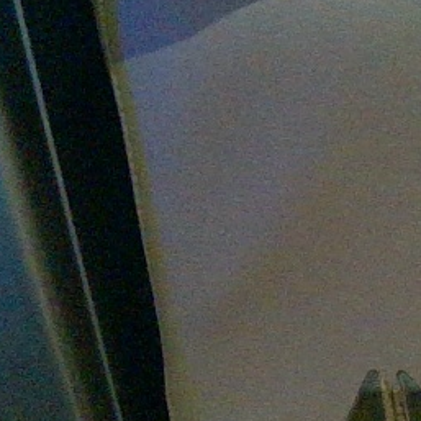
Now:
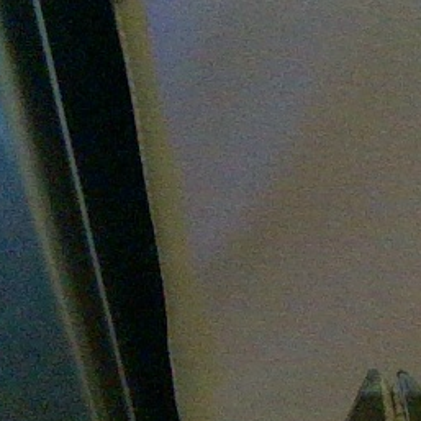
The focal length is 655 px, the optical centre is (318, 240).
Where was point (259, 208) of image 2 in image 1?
[259, 261]
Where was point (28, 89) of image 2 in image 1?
[24, 149]
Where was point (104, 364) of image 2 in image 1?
[103, 410]
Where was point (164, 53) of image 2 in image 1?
[162, 111]
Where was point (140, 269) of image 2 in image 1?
[139, 313]
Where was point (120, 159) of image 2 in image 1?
[118, 208]
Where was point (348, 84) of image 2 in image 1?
[348, 142]
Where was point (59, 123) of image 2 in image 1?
[56, 180]
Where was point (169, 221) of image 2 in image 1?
[168, 272]
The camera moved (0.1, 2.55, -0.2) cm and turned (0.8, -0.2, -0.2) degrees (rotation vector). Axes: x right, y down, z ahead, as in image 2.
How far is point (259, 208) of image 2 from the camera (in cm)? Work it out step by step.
Match in image 1: (259, 261)
Lens distortion: small
With the camera's turn undone = (259, 261) rotated by (-0.8, 0.2, 0.2) degrees = (261, 270)
Disparity in y = 270 - 208 = 62 px
Pixels from centre = 270 - 240 = 30 px
Depth = (focal length * move down - pixels from centre * move ahead) / disparity = (655 * 2.55 - 30 * (-0.2)) / 62 = (1670.25 - (-6)) / 62 = 1676.25 / 62 = 27.0 cm
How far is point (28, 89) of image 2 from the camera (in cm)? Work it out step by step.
Match in image 1: (24, 149)
Lens distortion: small
With the camera's turn undone = (24, 149) rotated by (-0.8, 0.2, 0.2) degrees = (28, 157)
Disparity in y = 157 - 89 = 68 px
Pixels from centre = 157 - 240 = -83 px
Depth = (focal length * move down - pixels from centre * move ahead) / disparity = (655 * 2.55 - (-83) * (-0.2)) / 68 = (1670.25 - 16.6) / 68 = 1653.65 / 68 = 24.3 cm
